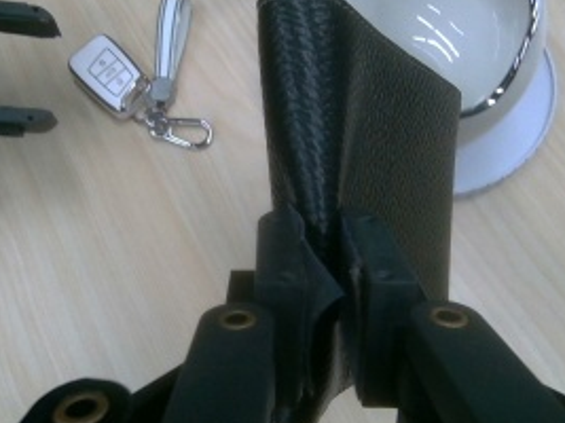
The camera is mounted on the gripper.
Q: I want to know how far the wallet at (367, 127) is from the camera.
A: 14.6 centimeters.
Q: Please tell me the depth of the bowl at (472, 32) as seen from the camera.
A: 22.3 centimeters.
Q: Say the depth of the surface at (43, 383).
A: 28.8 centimeters.
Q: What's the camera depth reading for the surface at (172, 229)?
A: 30.8 centimeters.
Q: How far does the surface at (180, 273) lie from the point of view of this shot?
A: 29.9 centimeters.
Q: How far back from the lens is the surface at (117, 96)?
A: 32.4 centimeters.
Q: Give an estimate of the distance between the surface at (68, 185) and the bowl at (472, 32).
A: 27.3 centimeters.
